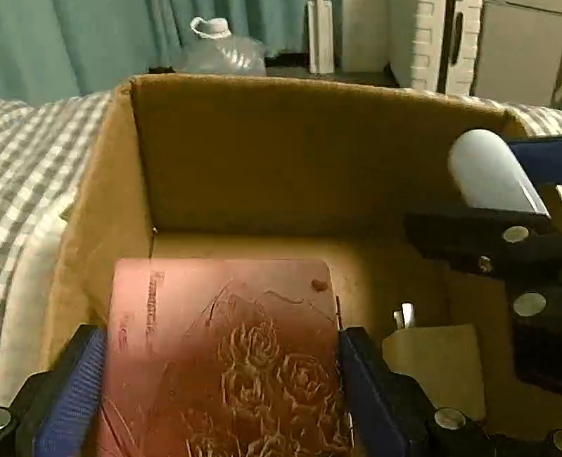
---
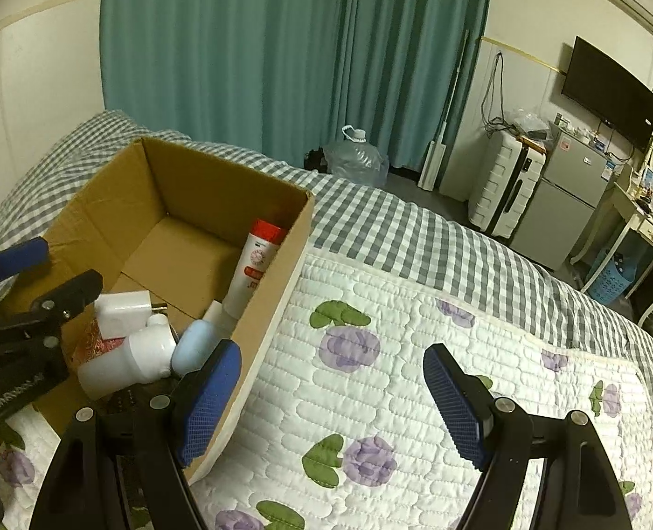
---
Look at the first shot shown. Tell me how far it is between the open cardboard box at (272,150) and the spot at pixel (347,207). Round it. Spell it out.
Six centimetres.
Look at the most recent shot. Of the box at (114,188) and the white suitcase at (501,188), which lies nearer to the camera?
The box.
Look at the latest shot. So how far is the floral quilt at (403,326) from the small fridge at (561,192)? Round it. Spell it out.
One hundred fifty-five centimetres.
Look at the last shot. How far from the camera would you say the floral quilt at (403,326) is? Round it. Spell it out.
Twenty-four centimetres.
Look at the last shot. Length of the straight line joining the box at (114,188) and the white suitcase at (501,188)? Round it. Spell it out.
One hundred sixty-two centimetres.
